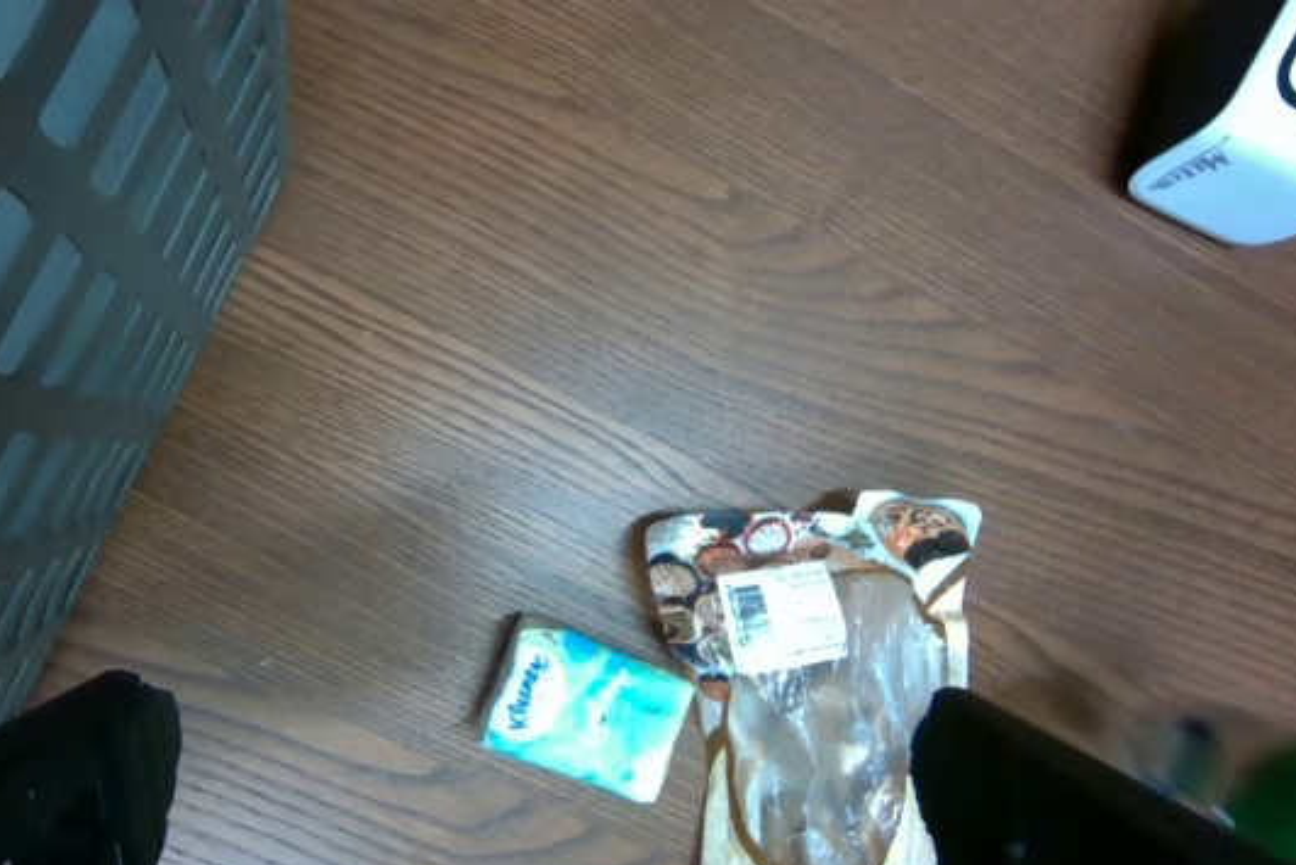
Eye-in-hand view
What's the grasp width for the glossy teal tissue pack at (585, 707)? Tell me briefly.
0.052 meters or so.
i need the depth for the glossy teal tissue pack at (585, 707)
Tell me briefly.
Approximately 0.309 meters.
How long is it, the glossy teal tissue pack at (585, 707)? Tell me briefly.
Somewhere around 0.076 meters.
